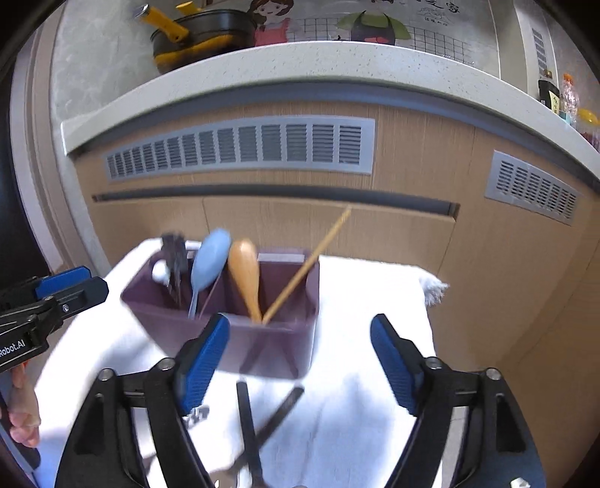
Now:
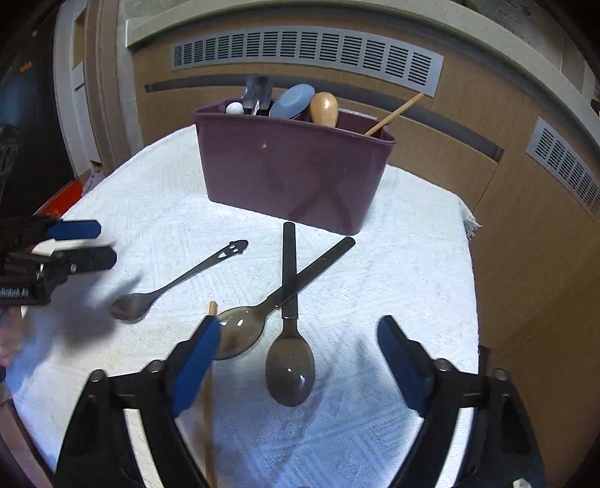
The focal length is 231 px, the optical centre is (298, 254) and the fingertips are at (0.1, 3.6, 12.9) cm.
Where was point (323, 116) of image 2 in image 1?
[243, 277]
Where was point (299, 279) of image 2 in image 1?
[258, 439]
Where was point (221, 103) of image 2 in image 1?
[147, 264]
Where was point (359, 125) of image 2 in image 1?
[284, 274]
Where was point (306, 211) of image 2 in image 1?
[255, 360]
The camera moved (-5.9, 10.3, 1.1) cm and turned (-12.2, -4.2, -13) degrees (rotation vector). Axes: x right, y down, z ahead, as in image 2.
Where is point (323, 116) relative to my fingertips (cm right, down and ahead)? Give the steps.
In image 1: (243, 277)
Lens distortion: too large to triangulate
Depth: about 20.1 cm
Right of the camera: about 2.4 cm
Down from the camera: about -13.9 cm
Offset = (right, down, depth) - fingertips = (2.4, -13.9, 20.1) - (0.1, 3.6, 12.9) = (2.3, -17.5, 7.2) cm
Would the fingertips close on that exact spot? no
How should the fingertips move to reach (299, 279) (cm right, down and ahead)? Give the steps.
In image 1: (258, 439)
Lens distortion: too large to triangulate
Depth: about 18.7 cm
Right of the camera = (x - centre x) * depth / focal length = (299 - 298) * 18.7 / 231 = 0.1 cm
Down from the camera = (y - centre y) * depth / focal length = (279 - 254) * 18.7 / 231 = 2.0 cm
Offset = (right, down, depth) - fingertips = (0.1, 2.0, 18.7) - (0.1, 3.6, 12.9) = (0.0, -1.6, 5.8) cm
Would the fingertips close on that exact spot? no
